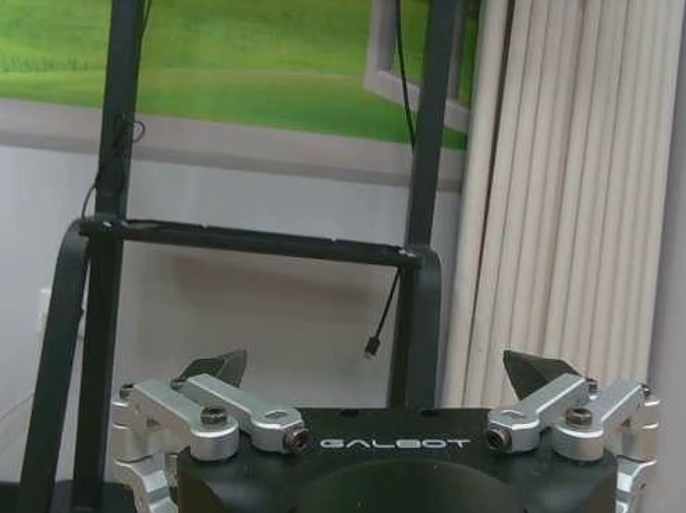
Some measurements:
pixel <515, 248> z distance from camera (centimetres) = 91.7
pixel <39, 467> depth (centimetres) = 73.7
pixel <302, 385> depth value (centimetres) = 106.0
pixel <163, 363> behind pixel <49, 370> (depth) (centimetres) = 28.4
pixel <395, 84> camera depth (centimetres) = 101.5
viewer distance to pixel <471, 227> (centimetres) = 92.9
